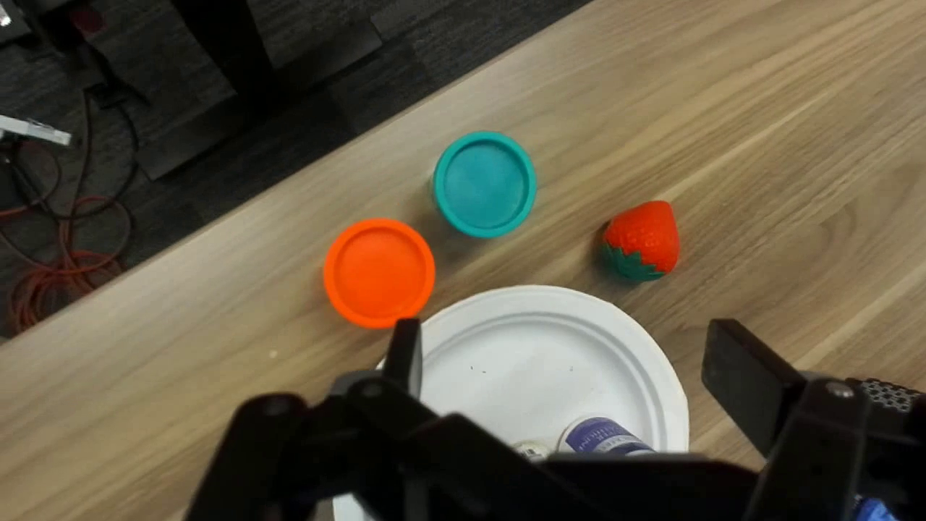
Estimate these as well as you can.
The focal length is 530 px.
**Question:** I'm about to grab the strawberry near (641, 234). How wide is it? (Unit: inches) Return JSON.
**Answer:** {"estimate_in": 1.6}

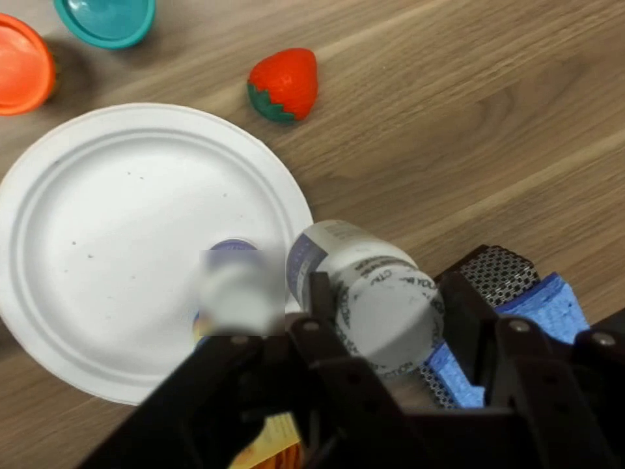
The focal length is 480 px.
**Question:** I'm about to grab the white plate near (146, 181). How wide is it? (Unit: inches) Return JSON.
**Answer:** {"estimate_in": 8.2}

